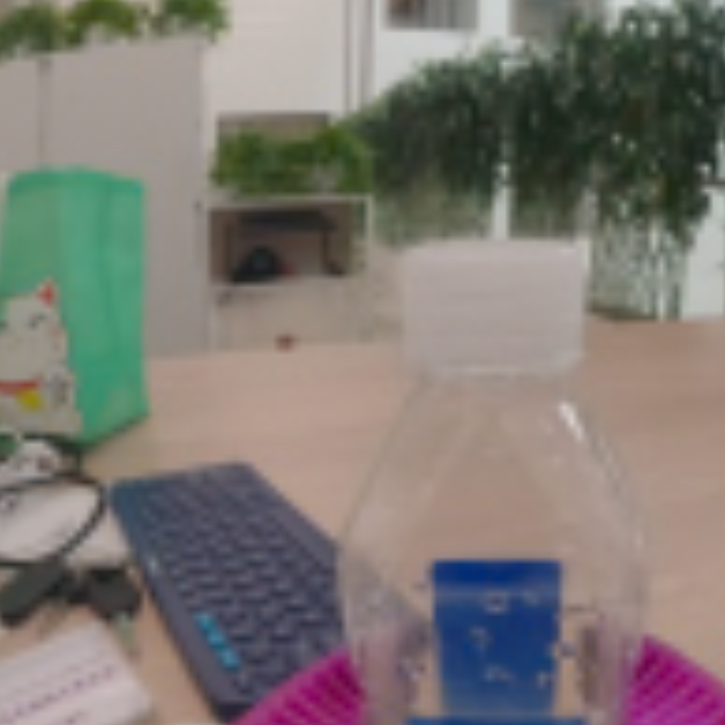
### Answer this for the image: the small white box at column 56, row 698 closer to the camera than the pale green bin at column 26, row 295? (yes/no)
yes

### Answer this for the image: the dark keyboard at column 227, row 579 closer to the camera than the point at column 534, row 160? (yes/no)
yes

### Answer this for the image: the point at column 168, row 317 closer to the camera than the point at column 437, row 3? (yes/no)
yes

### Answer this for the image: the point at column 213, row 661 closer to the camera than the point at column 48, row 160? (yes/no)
yes

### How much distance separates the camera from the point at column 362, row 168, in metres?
2.92

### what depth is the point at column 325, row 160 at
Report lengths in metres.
2.90

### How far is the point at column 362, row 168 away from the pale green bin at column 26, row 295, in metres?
2.55

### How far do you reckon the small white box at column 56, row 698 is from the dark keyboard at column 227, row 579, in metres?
0.13

